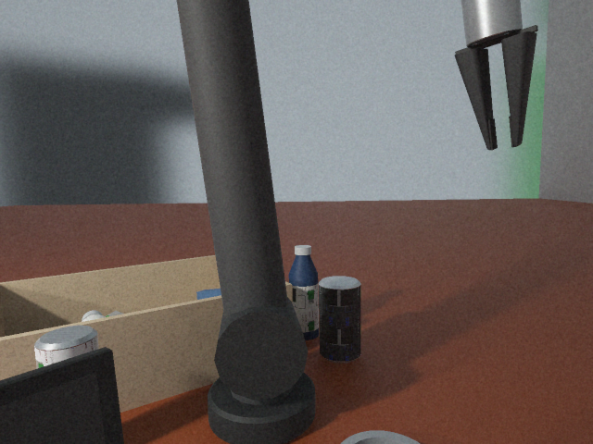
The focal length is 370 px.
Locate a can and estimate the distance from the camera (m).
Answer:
(340, 318), 0.562 m

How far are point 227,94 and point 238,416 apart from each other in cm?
33.3

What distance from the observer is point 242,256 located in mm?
393

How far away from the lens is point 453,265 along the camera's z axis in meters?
1.189

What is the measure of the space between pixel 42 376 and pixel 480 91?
486 millimetres

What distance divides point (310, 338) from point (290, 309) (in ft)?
0.803

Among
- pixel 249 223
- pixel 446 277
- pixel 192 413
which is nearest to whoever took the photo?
pixel 249 223

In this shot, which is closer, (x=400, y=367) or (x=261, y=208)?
(x=261, y=208)

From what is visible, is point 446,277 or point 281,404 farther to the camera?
point 446,277

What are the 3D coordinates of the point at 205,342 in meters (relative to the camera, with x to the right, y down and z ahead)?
(-0.125, 0.166, 0.513)

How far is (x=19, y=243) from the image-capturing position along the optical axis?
182.6 centimetres

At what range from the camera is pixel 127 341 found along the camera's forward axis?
1.503ft

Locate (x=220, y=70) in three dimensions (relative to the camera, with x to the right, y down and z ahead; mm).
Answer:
(-76, -150, 370)

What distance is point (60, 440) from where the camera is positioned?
0.580 feet

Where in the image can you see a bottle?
(305,291)

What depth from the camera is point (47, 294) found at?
0.654m

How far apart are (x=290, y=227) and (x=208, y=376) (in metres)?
1.759

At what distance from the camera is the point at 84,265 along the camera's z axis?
1298mm

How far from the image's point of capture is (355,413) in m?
0.451
